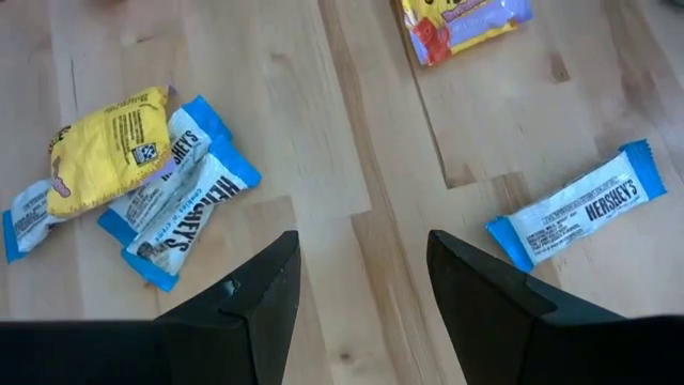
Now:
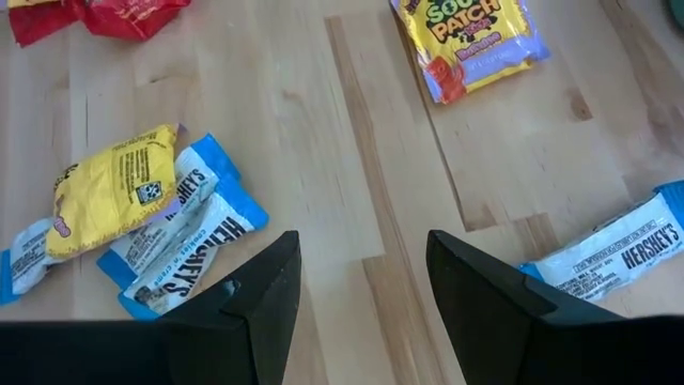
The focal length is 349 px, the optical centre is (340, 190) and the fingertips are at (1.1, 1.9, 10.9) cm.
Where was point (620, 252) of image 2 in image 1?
[584, 206]
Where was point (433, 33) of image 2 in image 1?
out of view
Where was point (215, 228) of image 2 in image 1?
[210, 187]
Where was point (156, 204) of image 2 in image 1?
[152, 165]
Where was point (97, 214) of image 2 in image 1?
[95, 175]
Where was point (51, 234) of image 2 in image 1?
[51, 195]
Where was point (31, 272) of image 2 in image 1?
[34, 231]
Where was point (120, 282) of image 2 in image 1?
[121, 239]
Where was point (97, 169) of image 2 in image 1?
[91, 131]
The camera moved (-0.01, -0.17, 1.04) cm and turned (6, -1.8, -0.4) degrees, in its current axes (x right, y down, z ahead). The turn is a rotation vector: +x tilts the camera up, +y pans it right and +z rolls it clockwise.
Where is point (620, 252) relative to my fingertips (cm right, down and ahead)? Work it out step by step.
In image 1: (584, 206)
Lens distortion: small
With the camera's turn undone = (584, 206) rotated by (-6, 1.8, 0.4) degrees = (603, 246)
Disparity in x = 603 - 620 = -17 px
Pixels from centre = 603 - 340 = 263 px
Depth = (focal length * move right - pixels from centre * move ahead) / disparity = (349 * (-0.01) - 263 * 1.04) / (-17) = (-3.49 - 273.52) / (-17) = -277.01 / (-17) = 16.3 cm
Right of the camera: about 13.3 cm
Down from the camera: about 2.9 cm
Offset = (right, down, depth) - fingertips = (13.3, 2.9, 16.3) - (1.1, 1.9, 10.9) = (12.2, 1.0, 5.4) cm
Between the fingers? no
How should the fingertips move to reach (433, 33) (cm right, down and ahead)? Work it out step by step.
In image 1: out of view, so can't triangulate
Depth: about 20.3 cm
Right of the camera = (x - centre x) * depth / focal length = (433 - 340) * 20.3 / 349 = 5.4 cm
Down from the camera = (y - centre y) * depth / focal length = (33 - 190) * 20.3 / 349 = -9.1 cm
Offset = (right, down, depth) - fingertips = (5.4, -9.1, 20.3) - (1.1, 1.9, 10.9) = (4.3, -11.0, 9.4) cm
Between the fingers? no
